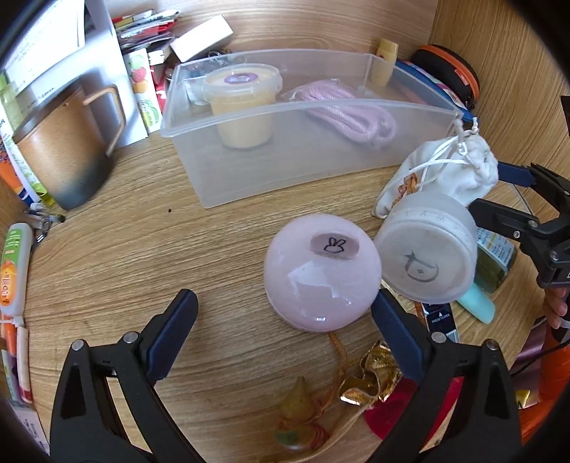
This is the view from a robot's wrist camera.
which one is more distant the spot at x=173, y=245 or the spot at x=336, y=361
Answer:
the spot at x=173, y=245
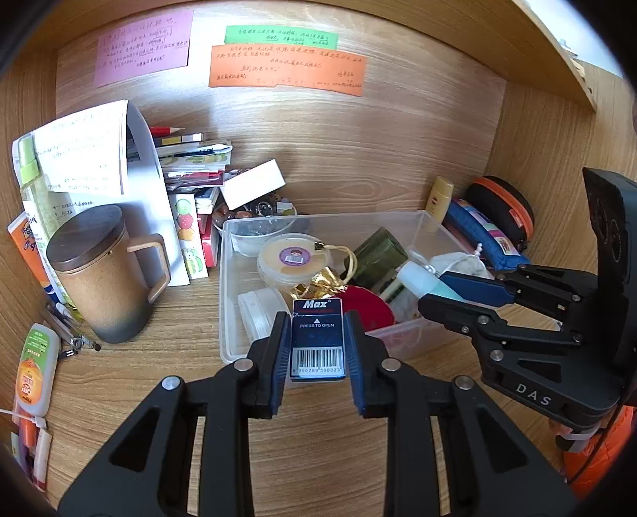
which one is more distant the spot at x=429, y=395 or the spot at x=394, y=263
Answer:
the spot at x=394, y=263
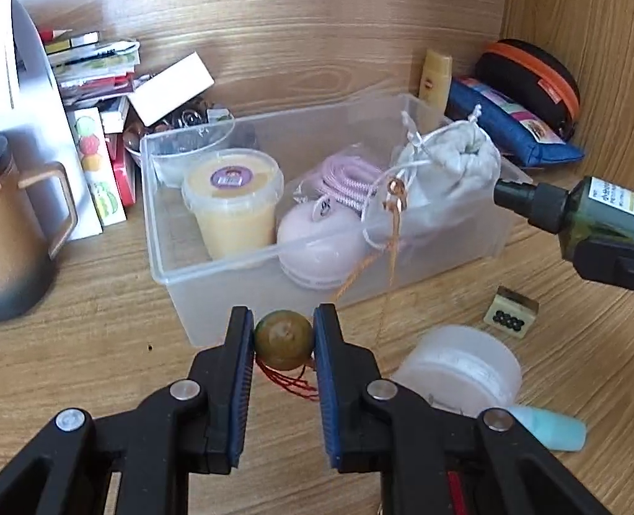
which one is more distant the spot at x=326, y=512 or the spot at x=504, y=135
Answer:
the spot at x=504, y=135
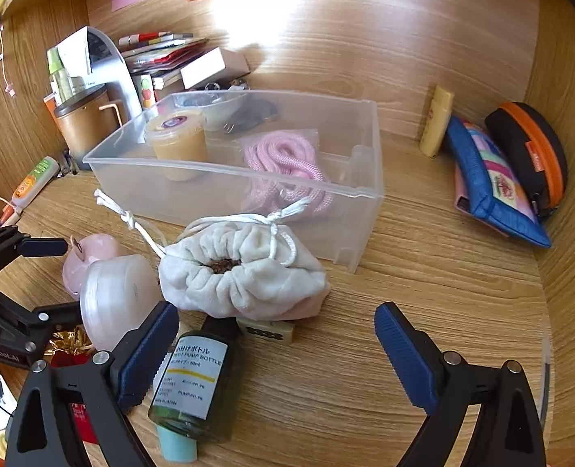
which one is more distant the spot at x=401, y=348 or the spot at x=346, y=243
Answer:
the spot at x=346, y=243
